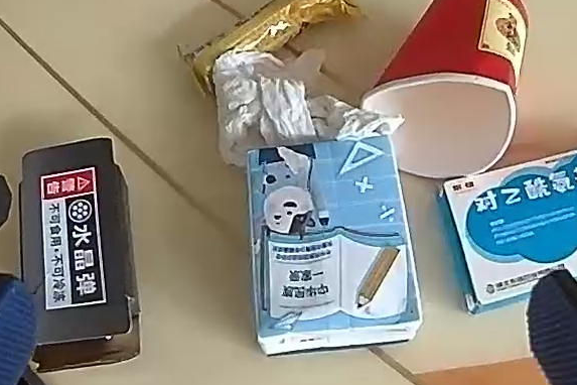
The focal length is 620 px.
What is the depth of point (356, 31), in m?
0.351
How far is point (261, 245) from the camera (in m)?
0.242
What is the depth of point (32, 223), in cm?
27.0
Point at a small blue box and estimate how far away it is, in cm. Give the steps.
Location: (335, 280)
Edge pixels: (252, 250), (409, 236)
Size in the image = sqrt((409 - 252)^2 + (250 - 236)^2) = 158 px
True size ≈ 6.2 cm
Distance = focal length * true size / size in the image = 620 * 6.2 / 158 = 24.3 cm
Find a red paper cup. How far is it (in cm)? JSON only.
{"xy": [447, 81], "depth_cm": 24.2}
